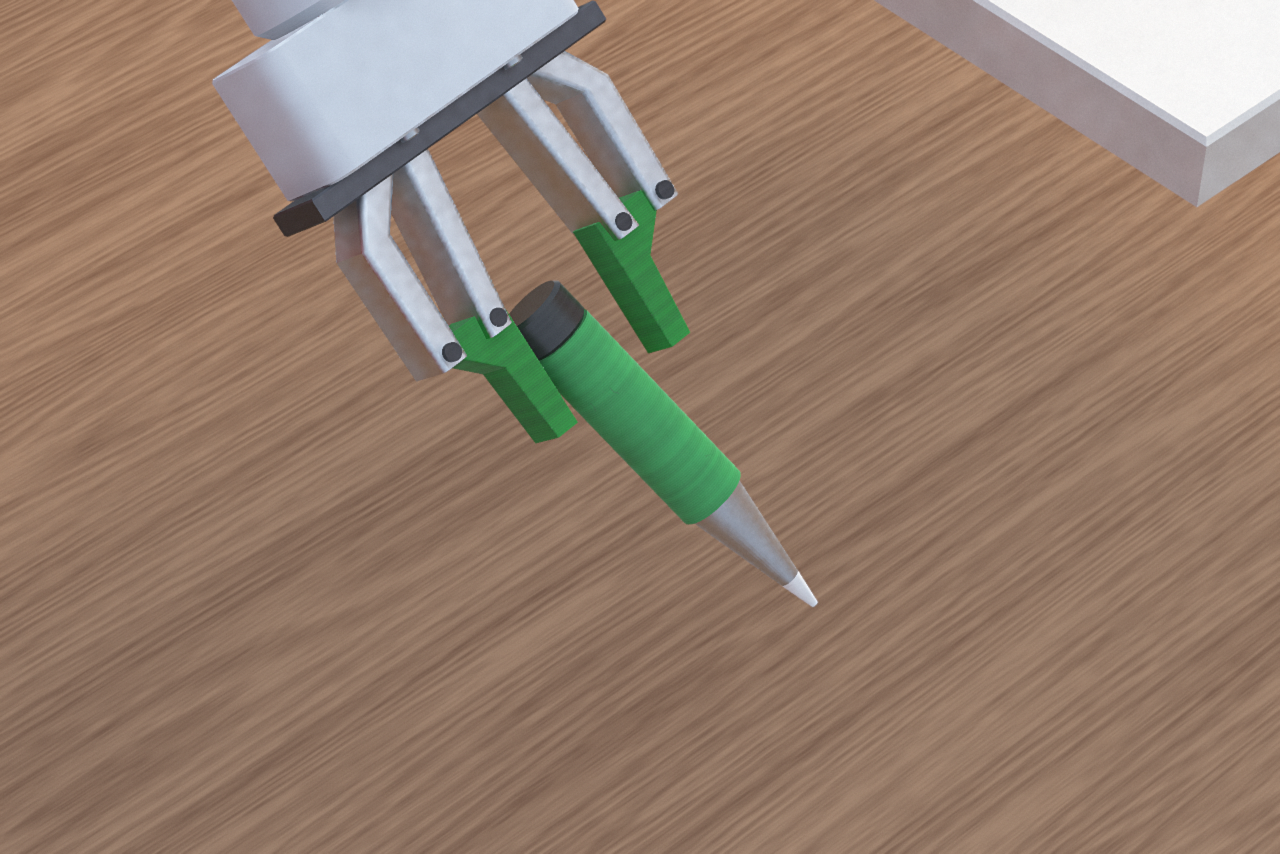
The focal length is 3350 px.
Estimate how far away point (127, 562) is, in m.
2.020
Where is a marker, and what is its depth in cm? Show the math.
Location: (649, 429)
Opposite edges: (523, 299), (814, 605)
Size in the image = √((814 − 523)² + (605 − 299)²) = 422 px
Physical size ≈ 10.6 cm
Depth = focal length × physical size / size in the image = 3350 × 10.6 / 422 = 84.1 cm
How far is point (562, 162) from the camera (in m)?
0.786
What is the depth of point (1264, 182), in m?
2.276
